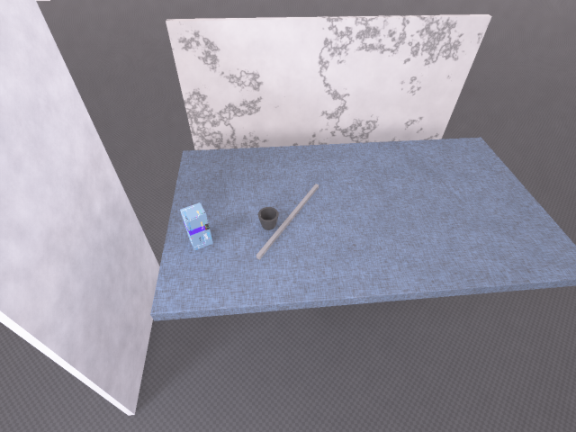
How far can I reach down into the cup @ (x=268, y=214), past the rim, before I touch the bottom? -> 3.6 cm
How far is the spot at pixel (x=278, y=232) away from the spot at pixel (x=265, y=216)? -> 5.5 cm
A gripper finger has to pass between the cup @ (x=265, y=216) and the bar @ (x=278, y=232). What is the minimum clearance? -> 1.1 cm
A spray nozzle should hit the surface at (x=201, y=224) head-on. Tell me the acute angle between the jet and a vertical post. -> 90 degrees
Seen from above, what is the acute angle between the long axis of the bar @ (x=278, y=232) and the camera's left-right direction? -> 59 degrees
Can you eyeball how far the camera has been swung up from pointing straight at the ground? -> 43 degrees
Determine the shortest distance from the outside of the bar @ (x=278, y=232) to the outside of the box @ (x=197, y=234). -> 10.7 cm
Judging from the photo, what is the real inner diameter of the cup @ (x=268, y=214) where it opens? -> 3.8 cm
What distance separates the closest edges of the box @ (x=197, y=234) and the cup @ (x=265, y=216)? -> 11.1 cm
